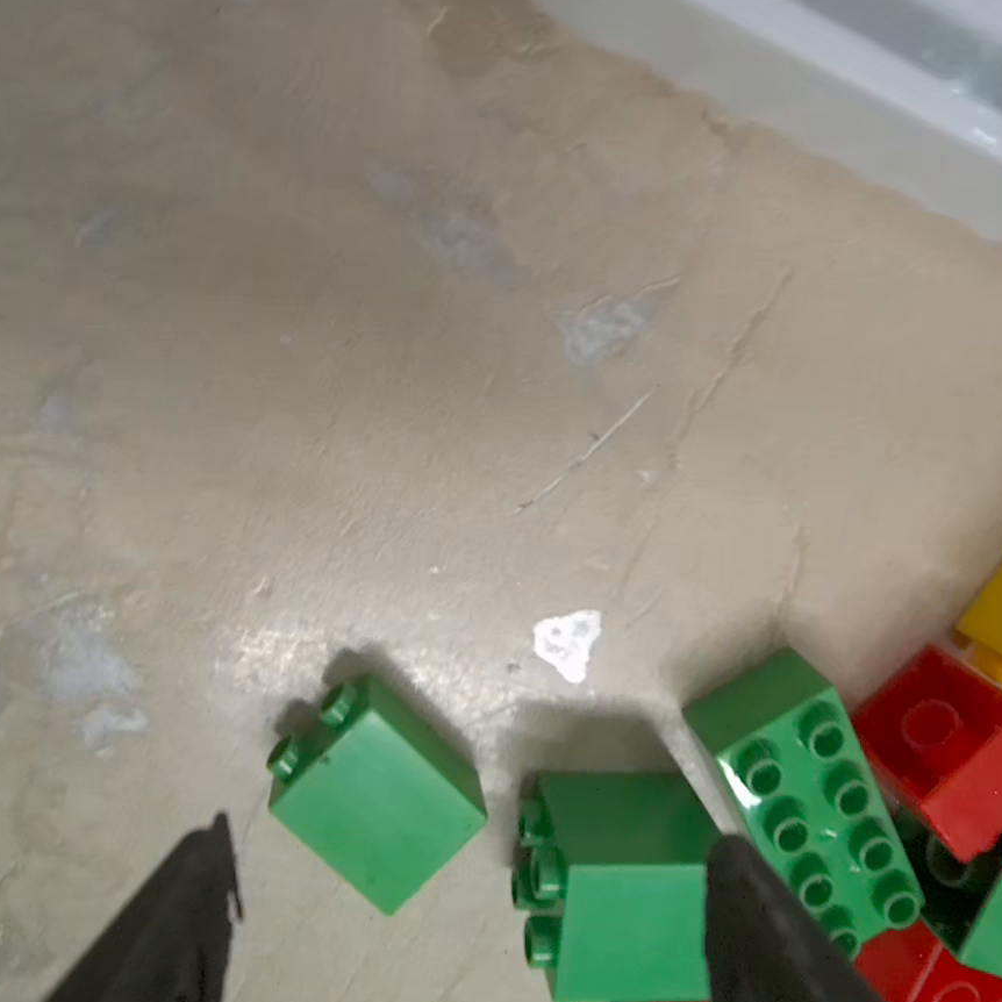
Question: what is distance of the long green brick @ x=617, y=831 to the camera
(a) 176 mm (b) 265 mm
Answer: a

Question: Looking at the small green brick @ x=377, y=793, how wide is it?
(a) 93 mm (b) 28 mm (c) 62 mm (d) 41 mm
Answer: d

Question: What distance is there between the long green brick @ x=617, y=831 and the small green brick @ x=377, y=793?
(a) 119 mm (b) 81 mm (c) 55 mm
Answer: c

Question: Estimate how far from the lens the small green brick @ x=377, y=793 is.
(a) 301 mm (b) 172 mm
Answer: b

